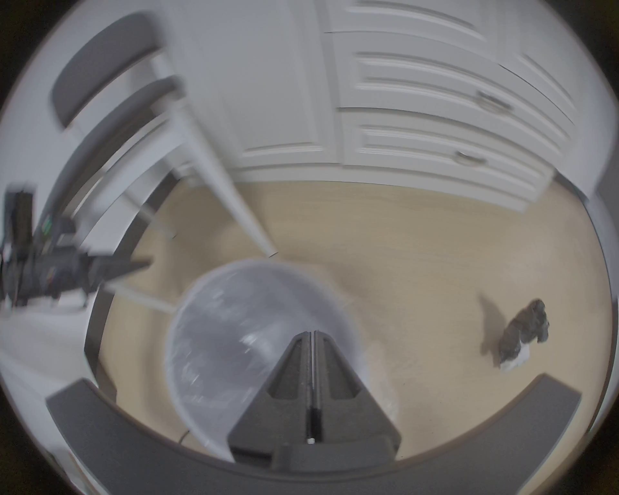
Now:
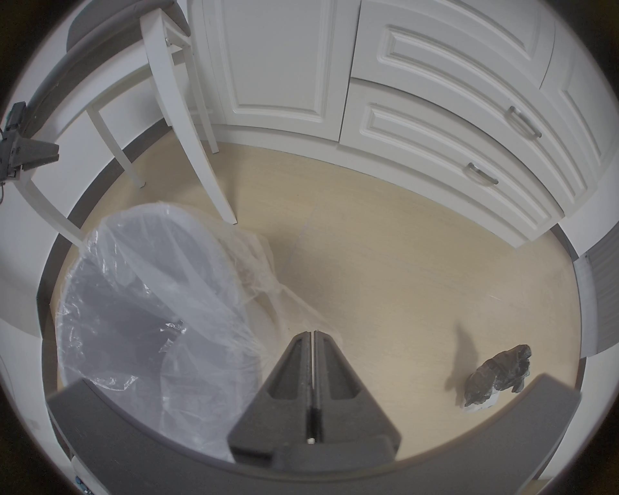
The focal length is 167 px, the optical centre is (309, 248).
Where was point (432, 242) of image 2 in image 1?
[442, 229]
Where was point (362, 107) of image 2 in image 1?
[354, 130]
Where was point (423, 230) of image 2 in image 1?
[432, 220]
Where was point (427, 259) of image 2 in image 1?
[441, 245]
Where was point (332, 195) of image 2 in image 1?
[348, 211]
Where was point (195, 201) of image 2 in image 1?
[232, 241]
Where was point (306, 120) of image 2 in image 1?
[309, 151]
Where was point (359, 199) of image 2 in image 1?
[371, 208]
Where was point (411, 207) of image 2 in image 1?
[417, 202]
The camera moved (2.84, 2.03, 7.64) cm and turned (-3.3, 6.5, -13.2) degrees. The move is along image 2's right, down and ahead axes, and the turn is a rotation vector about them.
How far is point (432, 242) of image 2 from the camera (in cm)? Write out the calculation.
Same point in image 1: (442, 229)
Lens distortion: too large to triangulate
Estimated depth ≈ 38.1 cm
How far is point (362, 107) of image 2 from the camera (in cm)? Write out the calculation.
Same point in image 1: (354, 130)
Lens distortion: too large to triangulate
Estimated depth ≈ 31.4 cm
